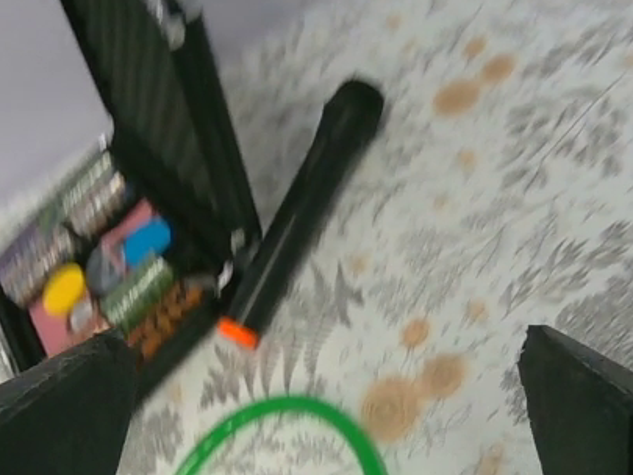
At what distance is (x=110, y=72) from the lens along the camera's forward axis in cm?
67.6

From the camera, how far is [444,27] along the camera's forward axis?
2.018 ft

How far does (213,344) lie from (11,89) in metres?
0.41

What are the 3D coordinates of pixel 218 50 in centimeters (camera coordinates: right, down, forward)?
(-10.9, -20.8, 76.5)

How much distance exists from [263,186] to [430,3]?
0.23 m

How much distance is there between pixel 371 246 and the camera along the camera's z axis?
0.53 metres

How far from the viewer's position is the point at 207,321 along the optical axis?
1.790 ft

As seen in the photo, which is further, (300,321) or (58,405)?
(300,321)

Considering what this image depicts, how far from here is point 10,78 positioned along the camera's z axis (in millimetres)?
748

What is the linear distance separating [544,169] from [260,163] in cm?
27.3

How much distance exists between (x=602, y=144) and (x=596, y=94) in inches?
1.87

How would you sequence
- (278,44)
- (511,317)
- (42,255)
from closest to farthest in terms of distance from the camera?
(511,317) < (42,255) < (278,44)

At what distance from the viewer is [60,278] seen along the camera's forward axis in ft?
2.19

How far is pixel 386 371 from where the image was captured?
0.46 meters

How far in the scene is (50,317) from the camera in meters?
0.65

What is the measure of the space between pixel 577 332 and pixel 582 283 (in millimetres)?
33

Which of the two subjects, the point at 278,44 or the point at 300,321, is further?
the point at 278,44

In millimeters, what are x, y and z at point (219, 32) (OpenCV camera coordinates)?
(-106, -225, 751)

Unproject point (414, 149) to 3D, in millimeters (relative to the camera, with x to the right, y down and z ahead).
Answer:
(81, -72, 555)

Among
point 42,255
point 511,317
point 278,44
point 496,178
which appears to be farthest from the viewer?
point 278,44

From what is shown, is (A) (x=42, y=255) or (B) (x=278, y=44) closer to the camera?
(A) (x=42, y=255)

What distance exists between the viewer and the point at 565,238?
1.460 feet

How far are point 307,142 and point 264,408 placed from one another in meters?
0.25
